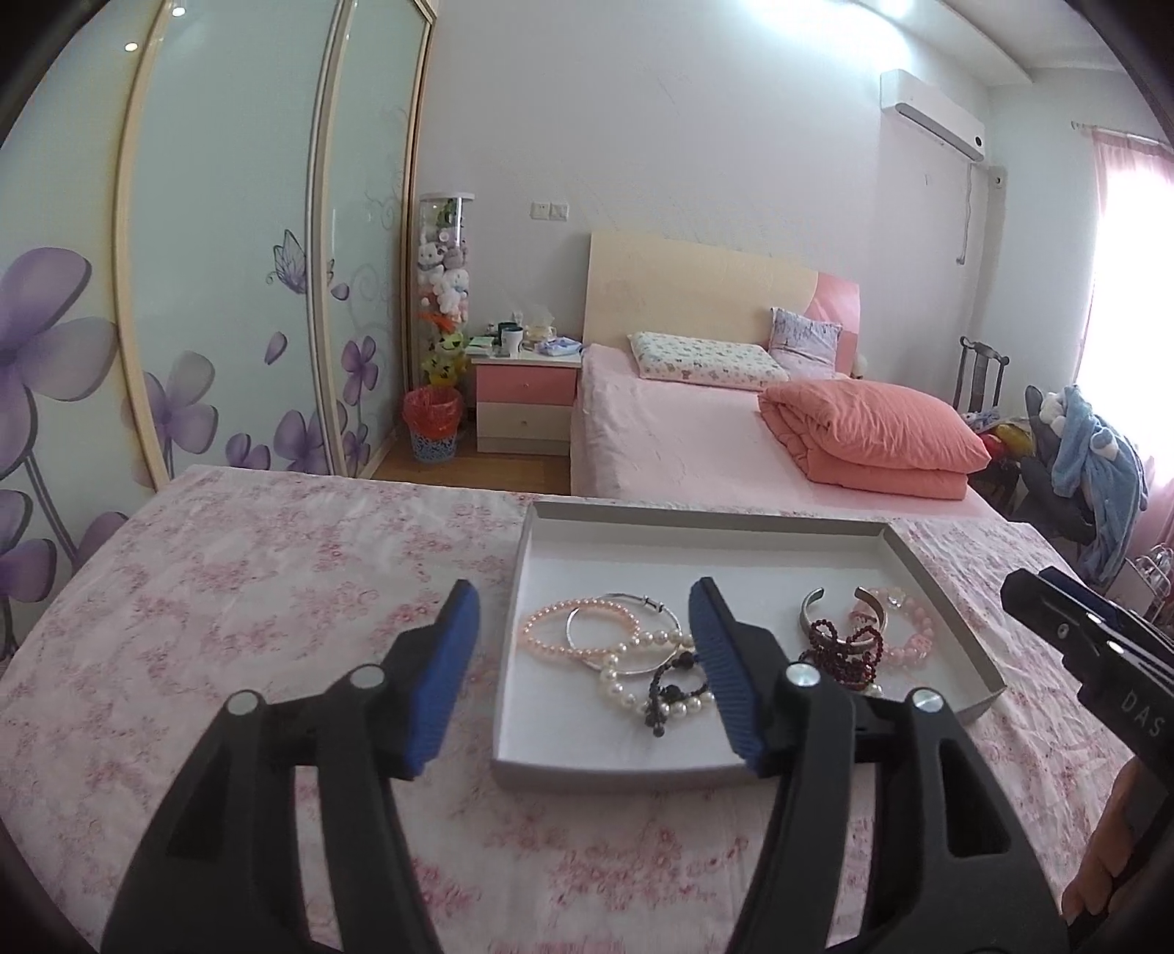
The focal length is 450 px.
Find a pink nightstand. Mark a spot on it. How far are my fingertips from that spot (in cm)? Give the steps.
Where the fingertips would meet: pixel (584, 596), depth ≈ 13.1 cm
Pink nightstand: pixel (527, 392), depth ≈ 191.0 cm
Ahead = object depth − fingertip depth = 191.0 − 13.1 = 177.9 cm
Right of the fingertips ≈ -24.7 cm
Down from the fingertips ≈ -40.7 cm
Straight-line distance = √(ahead² + right² + down²) = √(177.9² + (-24.7)² + (-40.7)²) = 184.2 cm
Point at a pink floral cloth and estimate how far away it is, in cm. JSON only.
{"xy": [263, 581], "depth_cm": 26.4}
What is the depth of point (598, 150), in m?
1.707
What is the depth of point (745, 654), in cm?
8.1
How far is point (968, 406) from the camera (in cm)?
189.9
